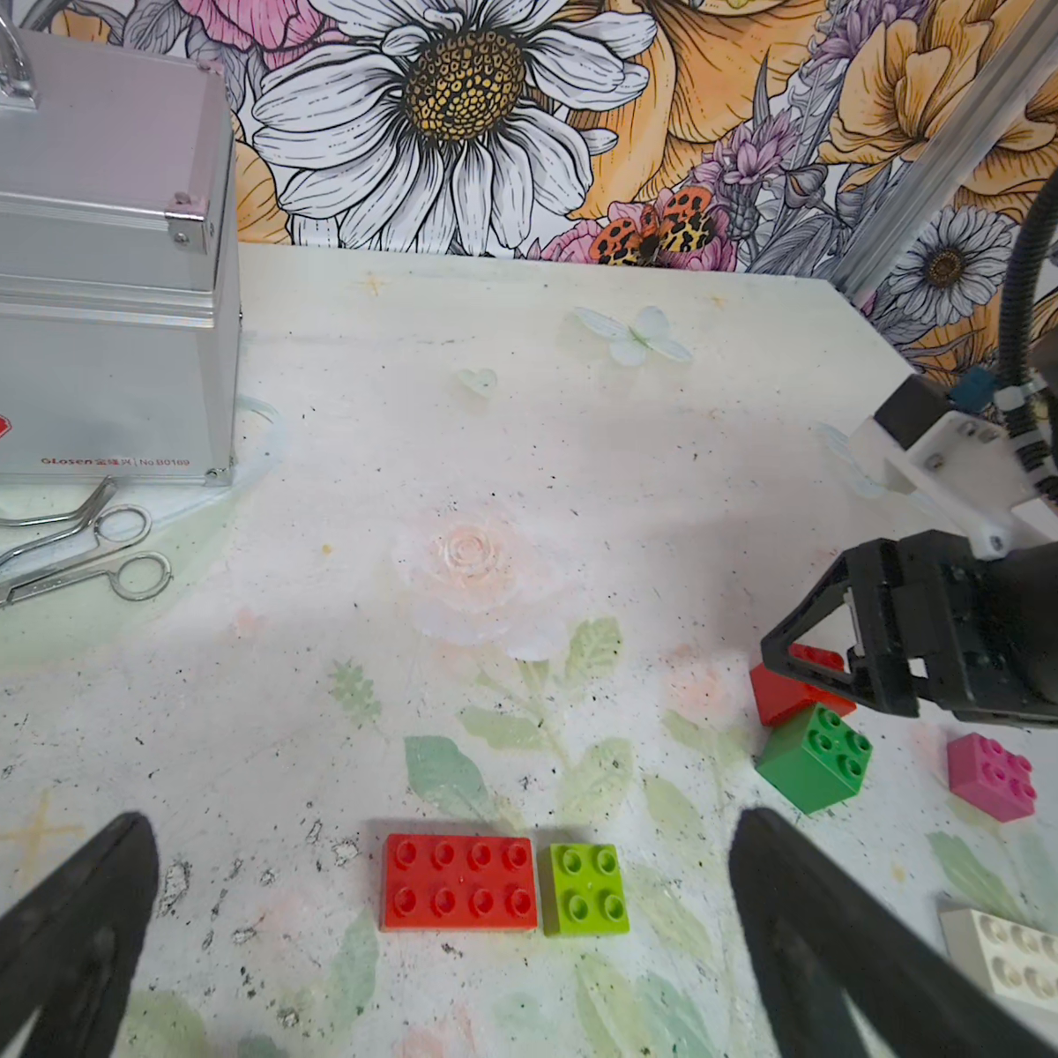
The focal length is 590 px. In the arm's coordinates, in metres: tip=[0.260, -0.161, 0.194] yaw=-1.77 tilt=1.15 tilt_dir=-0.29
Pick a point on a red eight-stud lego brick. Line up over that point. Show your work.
Red eight-stud lego brick: pixel (458, 883)
Going straight down, the gripper lands at: (358, 948)
Error right in the picture ≈ 0.038 m
Error up in the picture ≈ 0.020 m
Picture right, in the arm's axes = (cos(yaw), sin(yaw)) = (cos(-1.77), sin(-1.77)) = (-0.198, -0.980)
Picture up, in the arm's axes = (-sin(yaw), cos(yaw)) = (0.980, -0.198)
Move = error right · picture right + error up · picture up = 0.038 · (-0.198, -0.980) + 0.020 · (0.980, -0.198) = (0.012, -0.041) m
New position = tip + move = (0.260, -0.161) + (0.012, -0.041) = (0.272, -0.202) m
Distance to move = √(0.012² + (-0.041)²) = 0.043 m
Already lined up (within 0.02 m)? 0.043 ≥ 0.02, so no
